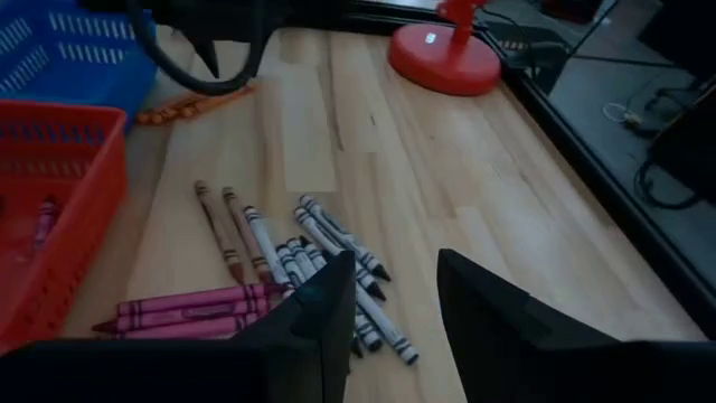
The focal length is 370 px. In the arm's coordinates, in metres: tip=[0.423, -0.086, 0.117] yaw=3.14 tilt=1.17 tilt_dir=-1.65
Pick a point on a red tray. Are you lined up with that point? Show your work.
Red tray: at (60, 139)
Where the gripper would land if lowered straight down: (341, 399)
Gap right in the picture: about -0.195 m
Gap up in the picture: about 0.130 m
Picture right, in the arm's axes = (cos(yaw), sin(yaw)) = (cos(3.14), sin(3.14)) = (-1.000, 0.002)
Picture up, in the arm's axes = (-sin(yaw), cos(yaw)) = (-0.002, -1.000)
Move = gap right * picture right + gap up * picture up = -0.195 * (-1.000, 0.002) + 0.130 * (-0.002, -1.000) = (0.195, -0.130) m
Target = tip + move = (0.423, -0.086) + (0.195, -0.130) = (0.618, -0.216) m
Length of the move = sqrt(0.195^2 + (-0.130)^2) = 0.234 m
Lined up (within 0.02 m)? 0.234 >= 0.02, so no
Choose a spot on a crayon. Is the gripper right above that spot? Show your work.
Crayon: at (344, 236)
Where the gripper would land if lowered straight down: (341, 399)
Gap right in the picture: about -0.004 m
Gap up in the picture: about 0.102 m
Picture right, in the arm's axes = (cos(yaw), sin(yaw)) = (cos(3.14), sin(3.14)) = (-1.000, 0.002)
Picture up, in the arm's axes = (-sin(yaw), cos(yaw)) = (-0.002, -1.000)
Move = gap right * picture right + gap up * picture up = -0.004 * (-1.000, 0.002) + 0.102 * (-0.002, -1.000) = (0.004, -0.102) m
Target = tip + move = (0.423, -0.086) + (0.004, -0.102) = (0.427, -0.188) m
Length of the move = sqrt(0.004^2 + (-0.102)^2) = 0.102 m
Lined up (within 0.02 m)? 0.102 >= 0.02, so no
